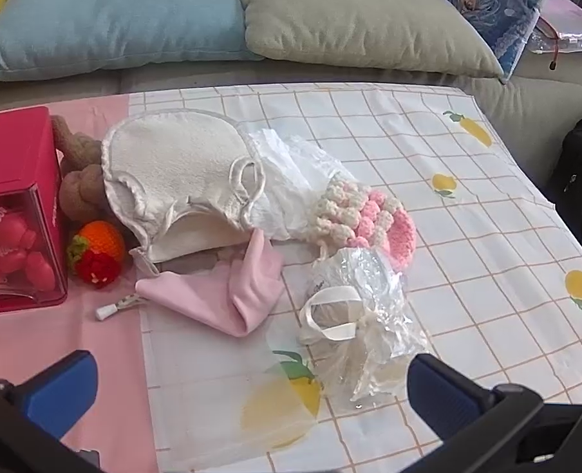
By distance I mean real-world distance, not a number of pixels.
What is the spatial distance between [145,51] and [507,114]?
666mm

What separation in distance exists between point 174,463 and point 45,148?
0.240m

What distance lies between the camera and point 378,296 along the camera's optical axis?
33.1cm

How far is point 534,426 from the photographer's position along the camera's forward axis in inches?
3.02

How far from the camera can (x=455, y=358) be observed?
0.352m

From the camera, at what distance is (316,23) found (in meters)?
0.654

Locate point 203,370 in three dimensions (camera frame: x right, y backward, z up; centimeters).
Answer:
(-6.0, -32.2, -9.3)

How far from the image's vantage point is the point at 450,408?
106 mm

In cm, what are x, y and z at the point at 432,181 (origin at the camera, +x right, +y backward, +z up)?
(15.8, -52.1, 6.2)

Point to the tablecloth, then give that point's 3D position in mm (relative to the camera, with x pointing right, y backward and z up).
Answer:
(486, 259), at (189, -440, -21)

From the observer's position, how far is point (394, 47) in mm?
687

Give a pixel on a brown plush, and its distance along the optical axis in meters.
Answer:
(82, 181), 0.352 meters

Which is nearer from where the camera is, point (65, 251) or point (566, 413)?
point (566, 413)

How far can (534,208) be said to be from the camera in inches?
20.25

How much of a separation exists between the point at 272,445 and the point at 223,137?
246mm

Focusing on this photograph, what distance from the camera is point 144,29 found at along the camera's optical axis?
609mm

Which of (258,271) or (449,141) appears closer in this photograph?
(258,271)

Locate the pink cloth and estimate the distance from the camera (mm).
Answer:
[226, 291], 363 mm

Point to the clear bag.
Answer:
[360, 323]

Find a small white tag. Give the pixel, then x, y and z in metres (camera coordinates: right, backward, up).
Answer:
[120, 306], at (-0.128, -0.346, -0.052)

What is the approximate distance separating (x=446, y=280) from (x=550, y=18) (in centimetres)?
79.4

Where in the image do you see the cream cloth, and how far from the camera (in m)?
(178, 181), 0.362 m

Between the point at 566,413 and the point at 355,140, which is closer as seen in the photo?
the point at 566,413
